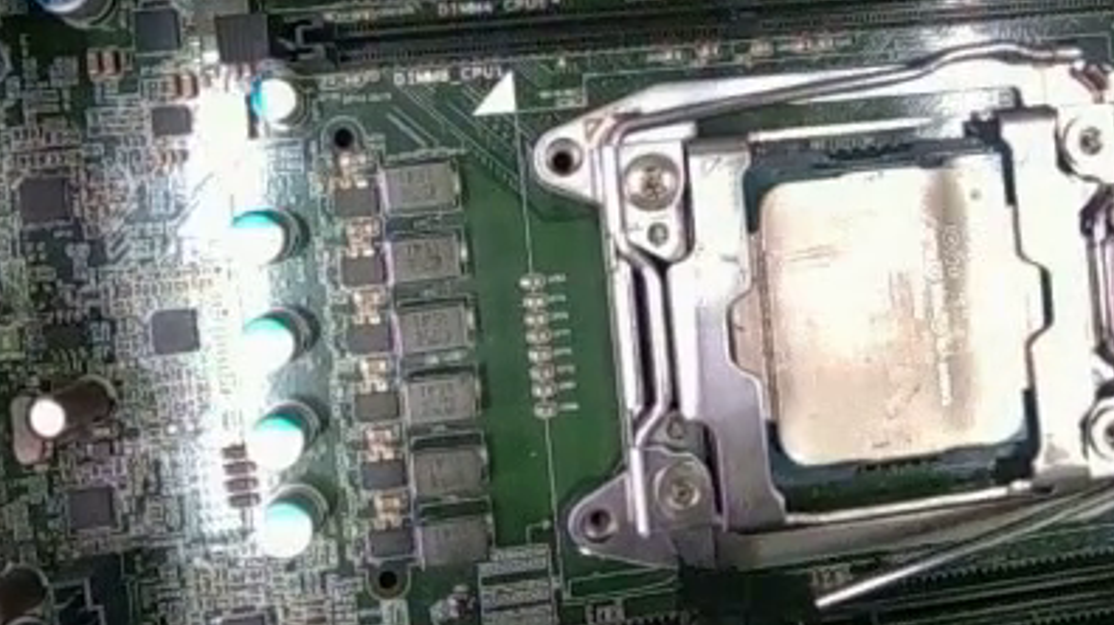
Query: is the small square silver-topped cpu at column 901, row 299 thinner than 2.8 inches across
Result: yes
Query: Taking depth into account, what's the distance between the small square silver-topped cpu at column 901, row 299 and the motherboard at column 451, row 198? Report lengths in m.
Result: 0.07 meters
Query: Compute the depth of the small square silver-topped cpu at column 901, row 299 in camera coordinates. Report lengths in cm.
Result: 17 centimeters
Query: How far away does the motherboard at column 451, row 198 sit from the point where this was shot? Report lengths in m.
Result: 0.16 meters
